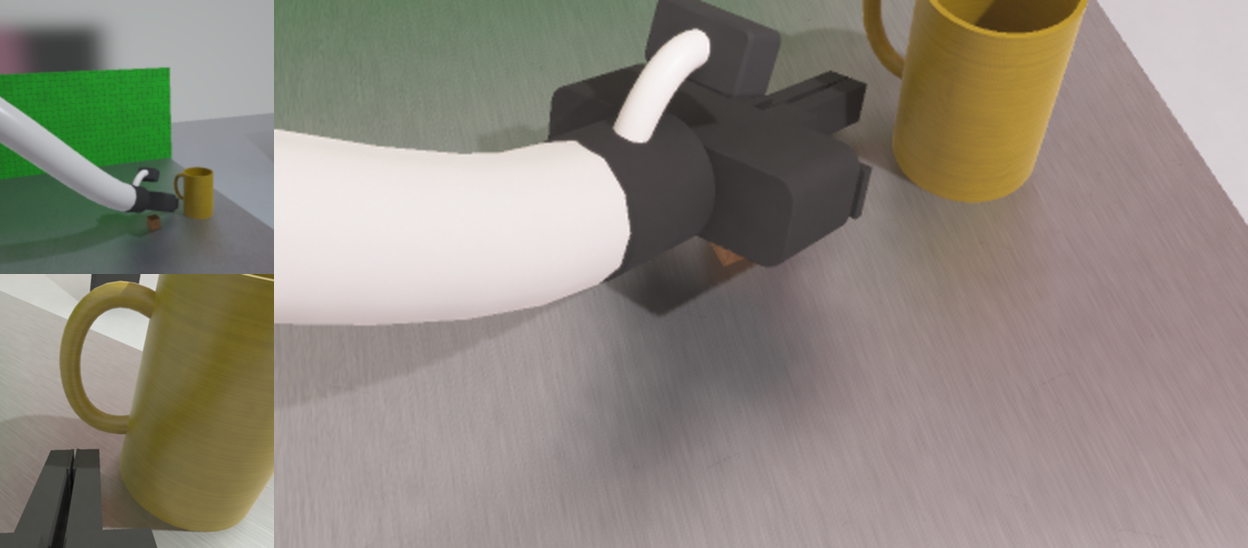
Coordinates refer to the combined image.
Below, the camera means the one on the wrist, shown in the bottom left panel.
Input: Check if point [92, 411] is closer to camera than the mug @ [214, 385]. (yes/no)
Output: No.
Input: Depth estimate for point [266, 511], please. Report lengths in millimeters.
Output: 165 millimeters.
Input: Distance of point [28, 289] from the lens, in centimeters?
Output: 235.4 centimeters.
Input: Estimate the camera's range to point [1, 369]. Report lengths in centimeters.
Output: 22.7 centimeters.
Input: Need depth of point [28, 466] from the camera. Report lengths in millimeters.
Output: 157 millimeters.
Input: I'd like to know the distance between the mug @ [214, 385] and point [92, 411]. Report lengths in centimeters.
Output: 6.7 centimeters.
